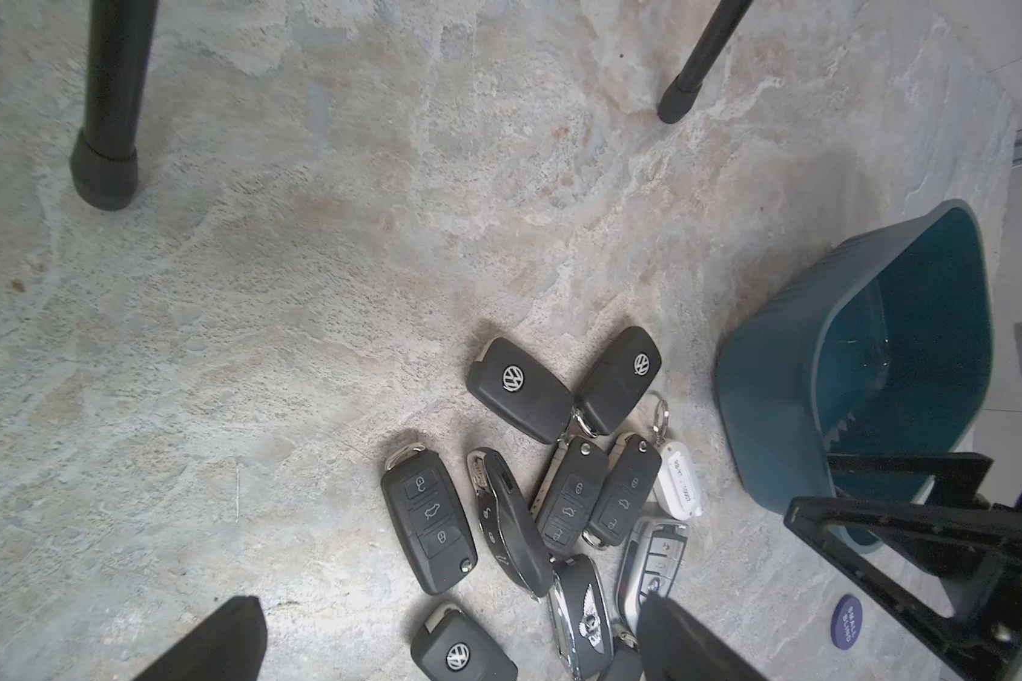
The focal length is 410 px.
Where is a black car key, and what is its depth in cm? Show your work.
Pixel: (425, 508)
Opposite edges: (395, 530), (461, 504)
Span in the image = sqrt((461 - 395)**2 + (530 - 504)**2) = 71 px
Real span ~ 3.3 cm
Depth = focal length * real span / span in the image = 410 * 3.3 / 71 = 19.1 cm
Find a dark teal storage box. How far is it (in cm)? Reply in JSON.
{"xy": [853, 369], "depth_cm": 35.3}
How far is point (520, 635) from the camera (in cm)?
23.8
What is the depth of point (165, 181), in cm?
15.8
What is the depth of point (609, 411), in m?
0.235
